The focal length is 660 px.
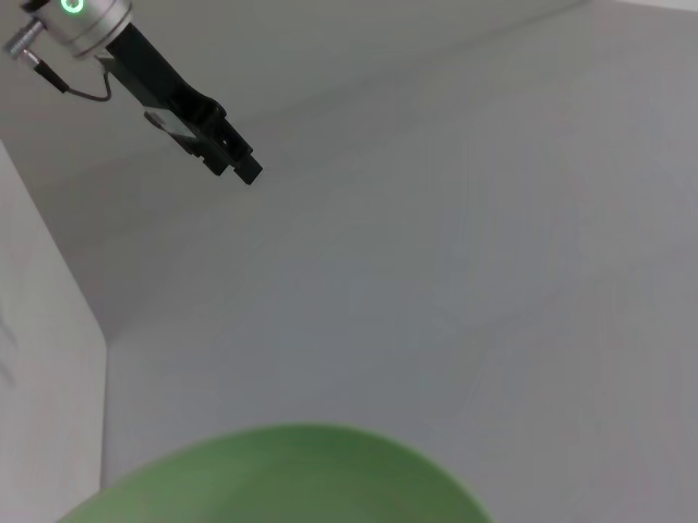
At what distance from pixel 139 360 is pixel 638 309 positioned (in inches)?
22.52

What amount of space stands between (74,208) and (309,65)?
495mm

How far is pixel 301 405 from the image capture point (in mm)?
690

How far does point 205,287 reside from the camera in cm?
88.5

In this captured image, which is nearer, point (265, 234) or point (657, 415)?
point (657, 415)

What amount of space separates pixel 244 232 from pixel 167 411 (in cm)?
32.2

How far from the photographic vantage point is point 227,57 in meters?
1.198

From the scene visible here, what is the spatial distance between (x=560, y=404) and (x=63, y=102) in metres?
0.976

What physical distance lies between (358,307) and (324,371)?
102 mm

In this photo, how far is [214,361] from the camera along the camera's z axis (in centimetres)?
77.1

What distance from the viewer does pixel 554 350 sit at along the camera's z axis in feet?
2.233

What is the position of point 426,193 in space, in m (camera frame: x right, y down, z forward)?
(0.102, -0.100, 0.949)

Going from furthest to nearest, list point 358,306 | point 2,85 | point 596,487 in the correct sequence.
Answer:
point 2,85 → point 358,306 → point 596,487

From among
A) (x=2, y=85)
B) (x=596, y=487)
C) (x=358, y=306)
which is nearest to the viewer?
(x=596, y=487)

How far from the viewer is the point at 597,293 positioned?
0.731 meters

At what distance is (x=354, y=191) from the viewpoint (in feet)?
3.264

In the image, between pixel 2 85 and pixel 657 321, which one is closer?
pixel 657 321

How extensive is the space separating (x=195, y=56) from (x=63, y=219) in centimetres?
36.5

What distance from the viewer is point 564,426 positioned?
1.999 feet

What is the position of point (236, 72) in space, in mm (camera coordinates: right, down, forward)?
(-221, -350, 1218)

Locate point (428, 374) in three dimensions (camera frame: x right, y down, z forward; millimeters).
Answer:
(75, 116, 689)

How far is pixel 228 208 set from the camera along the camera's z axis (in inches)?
40.58

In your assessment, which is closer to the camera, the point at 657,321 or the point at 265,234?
the point at 657,321
